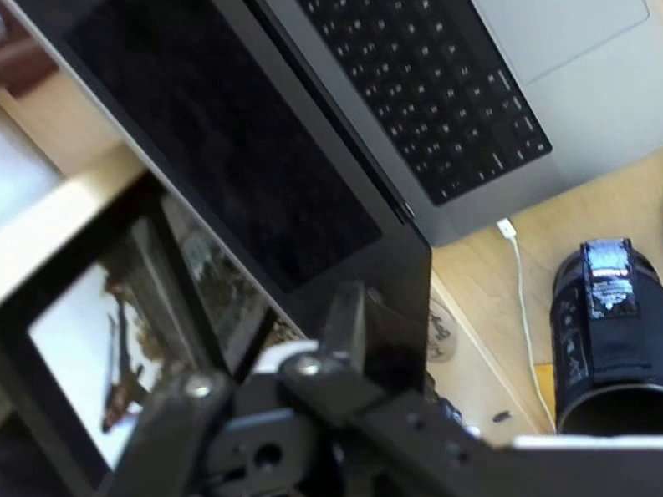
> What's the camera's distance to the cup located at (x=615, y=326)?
0.406 metres
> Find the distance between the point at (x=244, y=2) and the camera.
0.472 metres
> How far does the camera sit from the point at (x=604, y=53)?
0.430 metres
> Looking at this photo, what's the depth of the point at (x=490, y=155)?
0.494 metres
